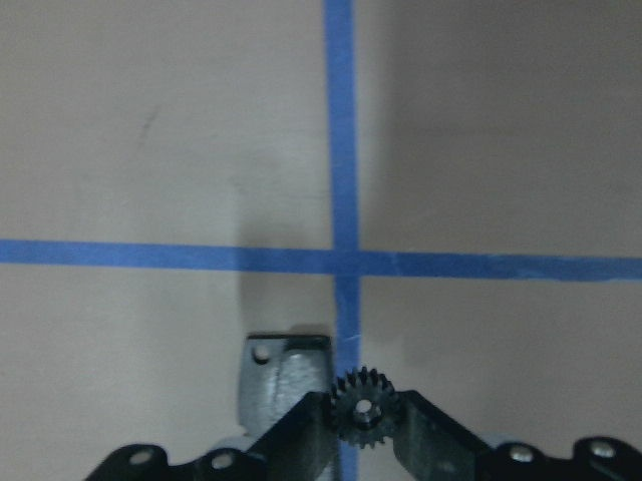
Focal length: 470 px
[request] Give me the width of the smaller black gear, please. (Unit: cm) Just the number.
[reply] 2.0
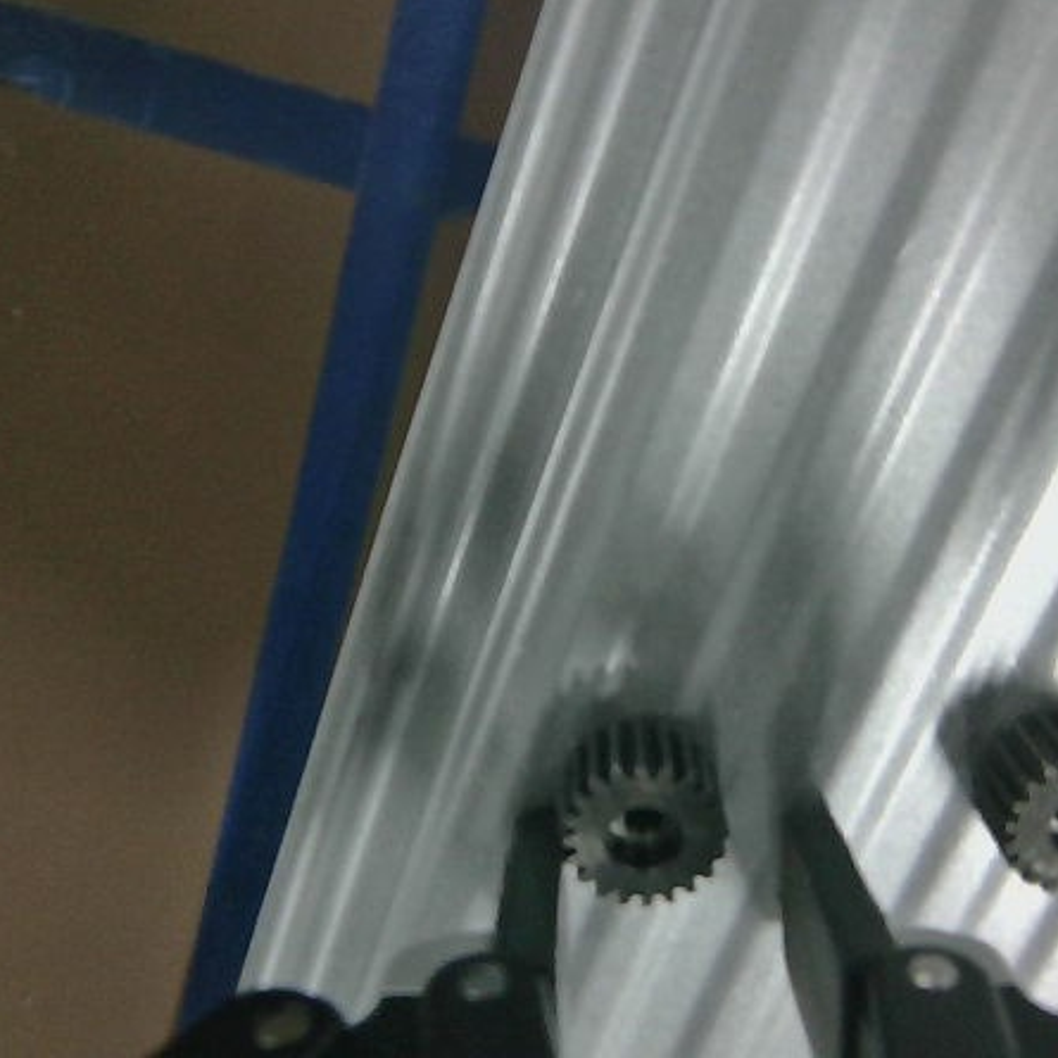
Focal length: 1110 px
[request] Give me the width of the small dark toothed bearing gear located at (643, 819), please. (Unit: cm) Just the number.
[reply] 2.1
